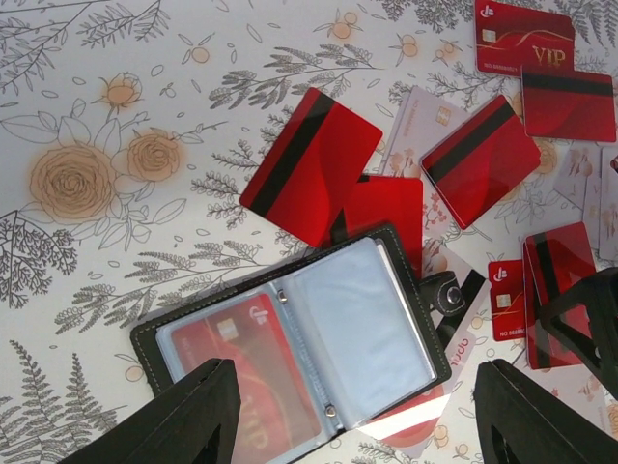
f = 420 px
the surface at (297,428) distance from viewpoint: 23.4 cm.
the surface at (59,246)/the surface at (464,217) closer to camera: The surface at (59,246).
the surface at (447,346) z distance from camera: 26.2 cm.
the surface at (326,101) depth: 25.8 cm.
